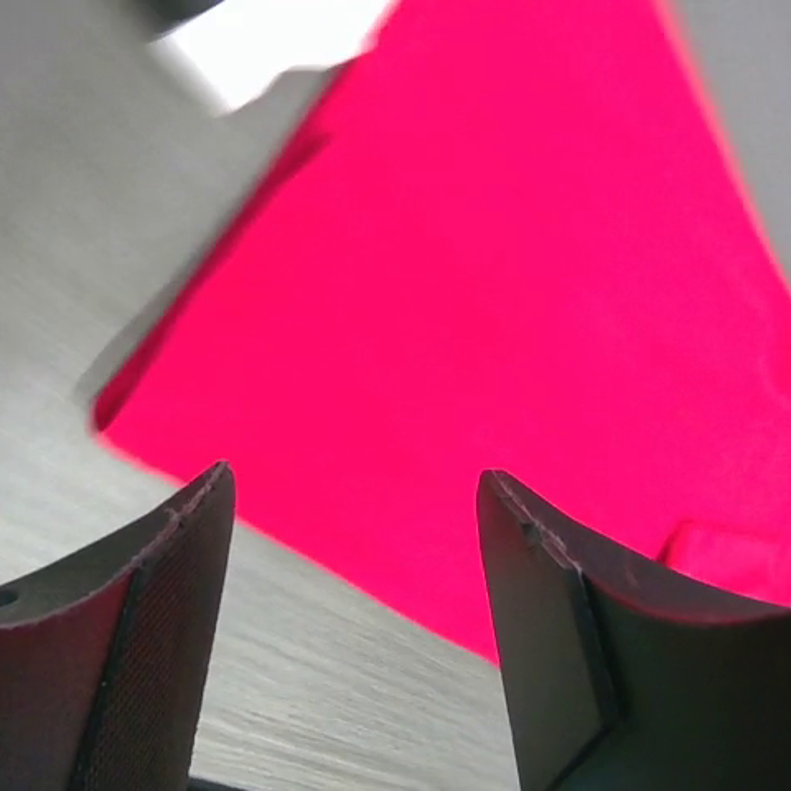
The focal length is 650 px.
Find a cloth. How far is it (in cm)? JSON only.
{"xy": [500, 259], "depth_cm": 30.7}
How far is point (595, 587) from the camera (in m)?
0.079
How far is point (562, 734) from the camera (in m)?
0.089
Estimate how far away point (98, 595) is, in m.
0.076
